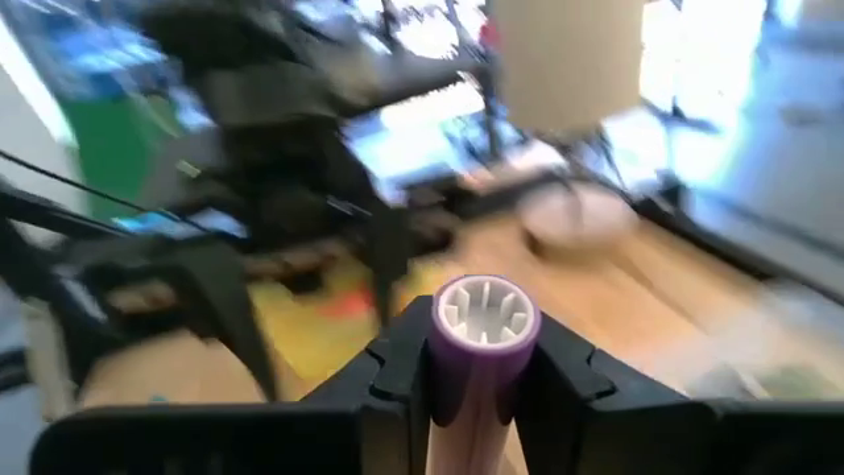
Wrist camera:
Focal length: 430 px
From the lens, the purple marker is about eight centimetres away.
